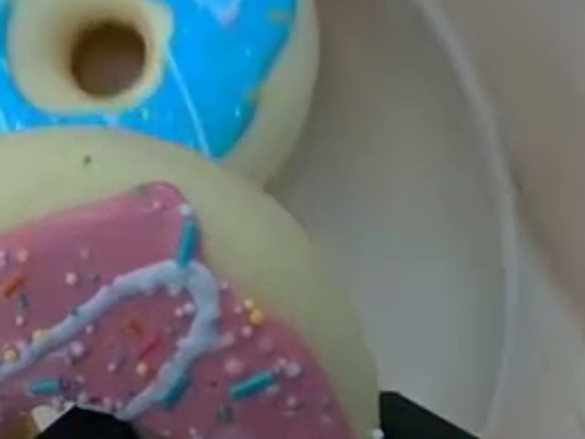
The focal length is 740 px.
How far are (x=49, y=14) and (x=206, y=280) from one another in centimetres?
8.8

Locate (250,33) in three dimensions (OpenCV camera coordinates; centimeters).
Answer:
(-0.8, -3.3, 13.7)

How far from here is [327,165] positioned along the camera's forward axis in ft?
0.563

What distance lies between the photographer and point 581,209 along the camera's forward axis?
0.185 m

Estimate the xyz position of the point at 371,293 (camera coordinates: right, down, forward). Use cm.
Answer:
(1.7, 1.7, 16.8)

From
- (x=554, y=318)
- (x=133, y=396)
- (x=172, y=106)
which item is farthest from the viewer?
(x=554, y=318)

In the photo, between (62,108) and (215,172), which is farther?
(62,108)

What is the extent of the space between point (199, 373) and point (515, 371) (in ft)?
0.383

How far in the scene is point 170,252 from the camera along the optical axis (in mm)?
79

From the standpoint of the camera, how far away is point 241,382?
0.081 meters

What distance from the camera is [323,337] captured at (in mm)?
85

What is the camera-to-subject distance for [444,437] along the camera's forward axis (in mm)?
86

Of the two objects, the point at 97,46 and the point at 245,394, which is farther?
the point at 97,46

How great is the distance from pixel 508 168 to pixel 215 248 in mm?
119

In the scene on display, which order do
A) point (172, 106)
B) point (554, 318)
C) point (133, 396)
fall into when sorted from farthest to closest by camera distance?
point (554, 318), point (172, 106), point (133, 396)

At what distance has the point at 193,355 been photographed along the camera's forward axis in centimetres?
7.9

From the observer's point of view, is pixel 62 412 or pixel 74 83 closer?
pixel 62 412

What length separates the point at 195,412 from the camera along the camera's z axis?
0.080m

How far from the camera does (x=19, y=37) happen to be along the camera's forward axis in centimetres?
14.0

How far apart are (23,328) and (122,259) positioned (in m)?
0.013

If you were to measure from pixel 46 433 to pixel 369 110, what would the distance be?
111 millimetres

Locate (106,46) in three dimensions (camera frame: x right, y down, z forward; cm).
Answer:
(-4.0, -3.6, 15.6)
